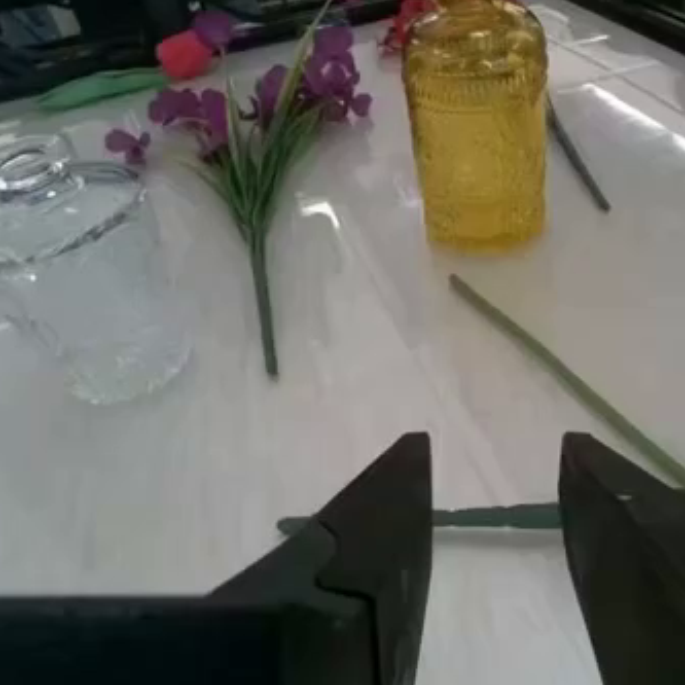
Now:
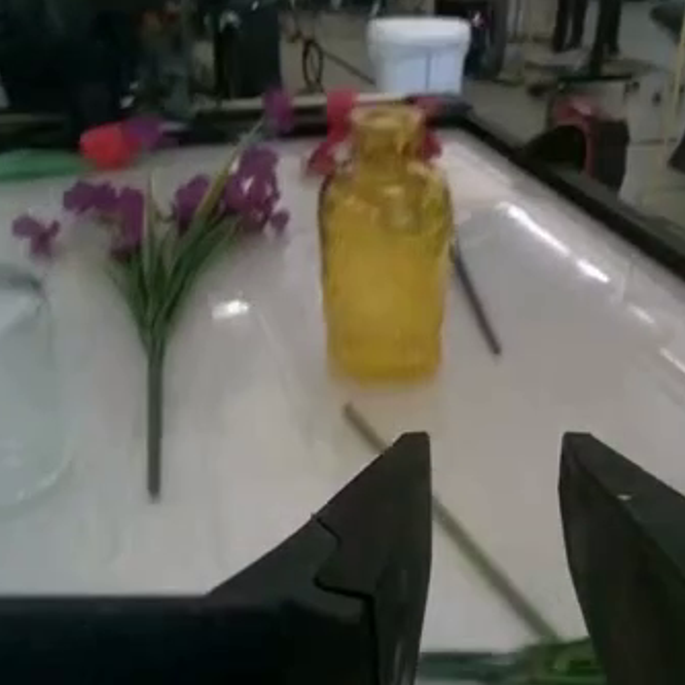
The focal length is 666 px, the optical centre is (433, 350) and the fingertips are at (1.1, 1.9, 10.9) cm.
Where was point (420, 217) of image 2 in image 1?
[512, 61]
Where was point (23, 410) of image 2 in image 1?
[140, 302]
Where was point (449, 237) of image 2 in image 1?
[544, 85]
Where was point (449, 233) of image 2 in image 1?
[544, 80]
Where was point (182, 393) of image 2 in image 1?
[285, 284]
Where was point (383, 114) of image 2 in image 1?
out of view
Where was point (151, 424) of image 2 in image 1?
[261, 313]
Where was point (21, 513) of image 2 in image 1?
[154, 401]
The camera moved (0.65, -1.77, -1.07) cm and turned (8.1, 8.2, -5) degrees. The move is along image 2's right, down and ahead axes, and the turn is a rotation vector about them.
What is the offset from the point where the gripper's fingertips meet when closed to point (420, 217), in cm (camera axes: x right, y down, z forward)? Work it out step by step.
Match in image 1: (512, 61)
Lens distortion: small
With the camera's turn undone = (512, 61) rotated by (-8.1, -8.2, 5) degrees = (434, 172)
Disparity in y = 172 − 217 = -45 px
Pixels from centre = 172 − 350 = -178 px
Depth = (focal length × move down − pixels from centre × move ahead) / disparity = (666 × (-1.77) − (-178) × (-1.07)) / (-45) = (-1178.82 − 190.46) / (-45) = -1369.28 / (-45) = 30.4 cm
Right of the camera = (x − centre x) × depth / focal length = (420 − 433) × 30.4 / 666 = -0.6 cm
Down from the camera = (y − centre y) × depth / focal length = (217 − 350) × 30.4 / 666 = -6.1 cm
Offset = (right, down, depth) − fingertips = (-0.6, -6.1, 30.4) − (1.1, 1.9, 10.9) = (-1.7, -8.0, 19.5) cm
Between the fingers? no
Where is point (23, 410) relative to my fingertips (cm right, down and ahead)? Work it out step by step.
Match in image 1: (140, 302)
Lens distortion: small
With the camera's turn undone = (140, 302) rotated by (-8.1, -8.2, 5) degrees = (21, 365)
Disparity in y = 365 − 410 = -45 px
Pixels from centre = 365 − 350 = 15 px
Depth = (focal length × move down − pixels from centre × move ahead) / disparity = (666 × (-1.77) − 15 × (-1.07)) / (-45) = (-1178.82 − (-16.05)) / (-45) = -1162.77 / (-45) = 25.8 cm
Right of the camera = (x − centre x) × depth / focal length = (23 − 433) × 25.8 / 666 = -15.9 cm
Down from the camera = (y − centre y) × depth / focal length = (410 − 350) × 25.8 / 666 = 2.3 cm
Offset = (right, down, depth) − fingertips = (-15.9, 2.3, 25.8) − (1.1, 1.9, 10.9) = (-17.0, 0.4, 14.9) cm
Between the fingers? no
